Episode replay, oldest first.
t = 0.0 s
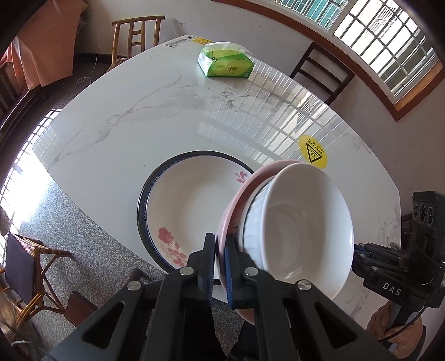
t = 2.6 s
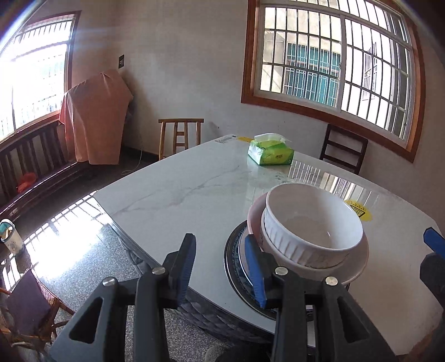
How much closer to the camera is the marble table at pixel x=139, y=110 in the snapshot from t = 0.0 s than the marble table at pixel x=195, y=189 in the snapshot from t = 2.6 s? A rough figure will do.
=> 94 mm.
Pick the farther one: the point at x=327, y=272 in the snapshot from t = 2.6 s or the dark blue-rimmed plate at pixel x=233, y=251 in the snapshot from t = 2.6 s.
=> The dark blue-rimmed plate at pixel x=233, y=251 in the snapshot from t = 2.6 s.
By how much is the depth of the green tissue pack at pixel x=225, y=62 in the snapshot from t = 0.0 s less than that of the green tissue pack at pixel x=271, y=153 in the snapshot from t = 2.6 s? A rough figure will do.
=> 162 mm.
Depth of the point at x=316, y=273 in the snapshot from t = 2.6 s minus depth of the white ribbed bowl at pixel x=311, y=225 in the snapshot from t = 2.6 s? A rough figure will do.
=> -64 mm.
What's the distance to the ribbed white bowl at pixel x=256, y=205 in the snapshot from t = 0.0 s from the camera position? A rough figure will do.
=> 106 mm.
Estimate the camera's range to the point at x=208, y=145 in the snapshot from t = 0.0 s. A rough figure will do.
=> 296 mm.
